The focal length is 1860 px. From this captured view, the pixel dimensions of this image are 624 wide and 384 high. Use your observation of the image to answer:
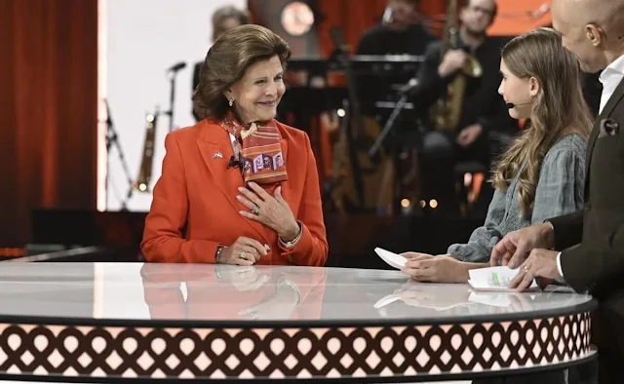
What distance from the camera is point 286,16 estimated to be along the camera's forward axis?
46.9ft

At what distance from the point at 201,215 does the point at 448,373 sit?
2.30 m

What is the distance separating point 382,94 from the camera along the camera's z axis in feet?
39.3

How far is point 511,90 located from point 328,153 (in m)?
11.7

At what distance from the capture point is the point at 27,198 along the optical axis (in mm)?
14699

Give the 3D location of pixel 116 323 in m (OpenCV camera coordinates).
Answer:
(-0.31, 0.21, 2.95)

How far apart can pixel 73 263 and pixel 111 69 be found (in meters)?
10.8

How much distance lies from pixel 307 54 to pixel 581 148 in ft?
39.9

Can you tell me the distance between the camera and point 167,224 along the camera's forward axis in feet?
17.3

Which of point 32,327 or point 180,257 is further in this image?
point 180,257

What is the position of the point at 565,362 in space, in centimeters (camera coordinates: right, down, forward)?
(45, 30, 328)

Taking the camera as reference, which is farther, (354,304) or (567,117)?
(567,117)

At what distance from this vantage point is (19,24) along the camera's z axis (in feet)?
47.0

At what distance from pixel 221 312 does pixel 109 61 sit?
41.4ft

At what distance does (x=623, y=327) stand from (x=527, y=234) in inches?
16.9

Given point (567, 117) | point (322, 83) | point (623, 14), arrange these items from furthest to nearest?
point (322, 83), point (567, 117), point (623, 14)

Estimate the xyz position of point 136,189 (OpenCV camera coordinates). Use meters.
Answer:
(-1.22, -0.02, 13.01)

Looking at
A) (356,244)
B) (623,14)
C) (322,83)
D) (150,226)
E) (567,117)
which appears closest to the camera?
(623,14)

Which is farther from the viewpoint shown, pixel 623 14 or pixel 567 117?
pixel 567 117

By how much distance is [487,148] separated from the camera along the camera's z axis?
37.4 feet

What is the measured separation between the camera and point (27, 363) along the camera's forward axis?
9.87 ft

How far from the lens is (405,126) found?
12055 mm

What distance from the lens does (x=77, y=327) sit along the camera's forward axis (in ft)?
9.73
